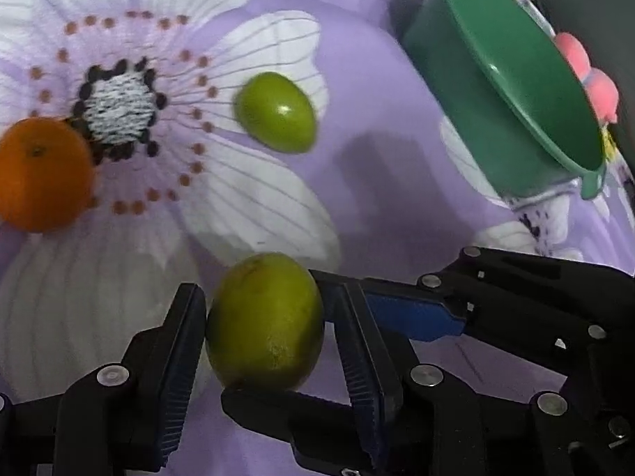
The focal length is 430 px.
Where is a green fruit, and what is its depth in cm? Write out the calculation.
Location: (274, 111)
Edges: (246, 83), (310, 147)
Span in pixels = √((310 − 246)² + (147 − 83)²) = 91 px
True span ≈ 4.5 cm
Depth = focal length × true span ÷ span in pixels = 430 × 4.5 ÷ 91 = 21.3 cm
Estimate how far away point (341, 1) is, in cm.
31.6
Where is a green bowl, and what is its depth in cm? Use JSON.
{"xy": [530, 91], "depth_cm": 36.7}
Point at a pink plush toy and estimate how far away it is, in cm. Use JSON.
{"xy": [599, 88], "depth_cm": 53.9}
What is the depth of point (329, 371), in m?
0.172
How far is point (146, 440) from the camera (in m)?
0.064
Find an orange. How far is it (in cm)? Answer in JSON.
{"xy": [38, 170], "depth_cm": 12.9}
